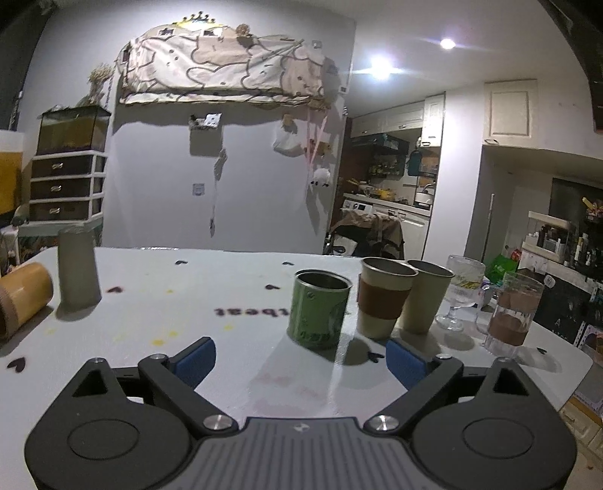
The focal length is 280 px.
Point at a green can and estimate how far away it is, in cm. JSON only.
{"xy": [321, 293], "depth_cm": 31.7}
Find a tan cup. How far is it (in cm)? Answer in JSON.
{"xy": [386, 281], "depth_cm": 34.3}
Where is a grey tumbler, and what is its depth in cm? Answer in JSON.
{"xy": [78, 276], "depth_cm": 31.2}
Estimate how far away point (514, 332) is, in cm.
33.1
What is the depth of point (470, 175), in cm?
158.8
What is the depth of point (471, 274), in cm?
39.8
